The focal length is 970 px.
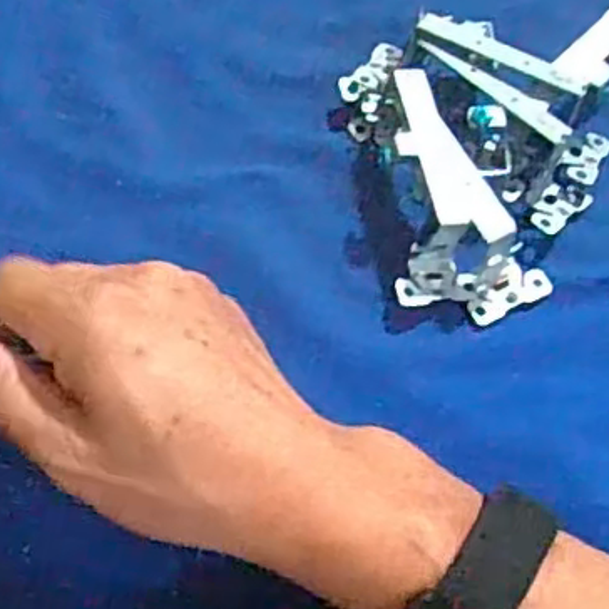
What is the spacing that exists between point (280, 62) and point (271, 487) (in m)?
0.21

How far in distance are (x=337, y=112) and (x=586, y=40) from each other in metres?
0.10

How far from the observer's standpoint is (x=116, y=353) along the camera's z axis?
27.8 centimetres

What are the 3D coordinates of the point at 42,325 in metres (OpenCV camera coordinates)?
(-0.079, 0.006, 0.295)

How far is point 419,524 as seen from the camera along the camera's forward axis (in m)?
0.28

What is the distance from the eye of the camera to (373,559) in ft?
0.90

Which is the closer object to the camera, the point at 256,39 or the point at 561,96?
the point at 561,96

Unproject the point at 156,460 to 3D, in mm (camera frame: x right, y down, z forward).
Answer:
(-43, 45, 281)

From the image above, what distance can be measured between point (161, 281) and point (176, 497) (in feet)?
0.22

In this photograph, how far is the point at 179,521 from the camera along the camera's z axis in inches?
11.26

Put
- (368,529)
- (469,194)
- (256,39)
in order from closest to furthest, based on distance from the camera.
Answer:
(368,529)
(469,194)
(256,39)

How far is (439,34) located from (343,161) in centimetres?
6.2

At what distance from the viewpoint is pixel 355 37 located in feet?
1.39

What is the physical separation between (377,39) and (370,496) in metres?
0.22

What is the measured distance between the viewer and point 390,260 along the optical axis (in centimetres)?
37.5

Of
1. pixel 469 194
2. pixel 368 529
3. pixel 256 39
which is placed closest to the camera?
pixel 368 529

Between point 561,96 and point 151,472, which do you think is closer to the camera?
point 151,472

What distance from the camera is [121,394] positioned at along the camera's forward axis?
27.8 centimetres

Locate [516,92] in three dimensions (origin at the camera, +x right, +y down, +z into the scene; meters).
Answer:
(0.081, -0.081, 0.373)

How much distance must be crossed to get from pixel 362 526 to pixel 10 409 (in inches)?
4.39

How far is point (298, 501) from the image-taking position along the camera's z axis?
283 mm

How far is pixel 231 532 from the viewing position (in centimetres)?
28.3
